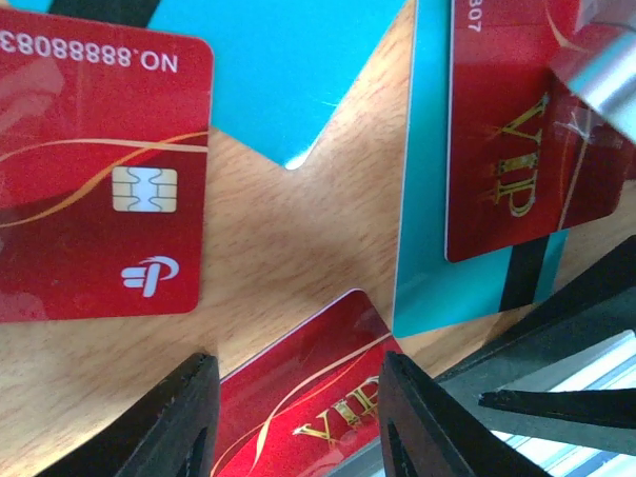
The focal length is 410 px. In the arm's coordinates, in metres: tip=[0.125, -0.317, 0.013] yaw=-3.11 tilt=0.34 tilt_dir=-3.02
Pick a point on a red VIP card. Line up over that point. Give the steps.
Red VIP card: at (86, 114)
Where the gripper would land: (288, 355)
Error right in the picture ~ -0.034 m
Error up in the picture ~ 0.060 m
Picture right, in the arm's axes = (cos(yaw), sin(yaw)) = (cos(-3.11), sin(-3.11)) = (-1.000, -0.032)
Picture up, in the arm's axes = (-sin(yaw), cos(yaw)) = (0.032, -1.000)
Move = error right * picture right + error up * picture up = -0.034 * (-1.000, -0.032) + 0.060 * (0.032, -1.000) = (0.036, -0.059) m
Target = tip + move = (0.125, -0.317) + (0.036, -0.059) = (0.161, -0.376) m
Distance to move = sqrt(0.036**2 + (-0.059)**2) = 0.069 m
Already lined up (within 0.02 m)? 0.069 >= 0.02, so no
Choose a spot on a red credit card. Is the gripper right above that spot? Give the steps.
Red credit card: at (538, 164)
Where the gripper would land: (288, 355)
Error right in the picture ~ 0.062 m
Error up in the picture ~ 0.044 m
Picture right, in the arm's axes = (cos(yaw), sin(yaw)) = (cos(-3.11), sin(-3.11)) = (-1.000, -0.032)
Picture up, in the arm's axes = (-sin(yaw), cos(yaw)) = (0.032, -1.000)
Move = error right * picture right + error up * picture up = 0.062 * (-1.000, -0.032) + 0.044 * (0.032, -1.000) = (-0.061, -0.046) m
Target = tip + move = (0.125, -0.317) + (-0.061, -0.046) = (0.064, -0.363) m
Distance to move = sqrt((-0.061)**2 + (-0.046)**2) = 0.076 m
Lined up (within 0.02 m)? 0.076 >= 0.02, so no
